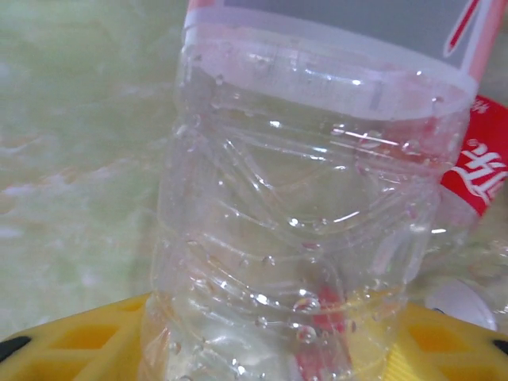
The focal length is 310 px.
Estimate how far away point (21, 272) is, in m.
0.179
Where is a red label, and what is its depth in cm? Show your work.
Position in the image: (479, 174)
Endpoints: (465, 200), (503, 107)
Span in the image = sqrt((503 - 465)**2 + (200 - 107)**2) = 100 px
True span ~ 4.6 cm
Distance = focal length * true span / span in the image = 310 * 4.6 / 100 = 14.3 cm
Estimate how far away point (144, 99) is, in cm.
18.5
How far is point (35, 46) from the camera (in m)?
0.180
